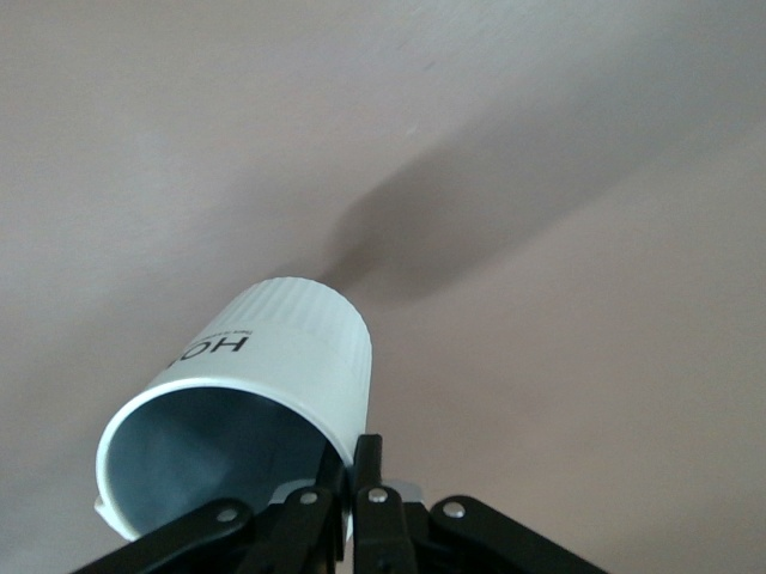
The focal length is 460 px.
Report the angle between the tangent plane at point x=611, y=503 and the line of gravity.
90°
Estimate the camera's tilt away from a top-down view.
21°
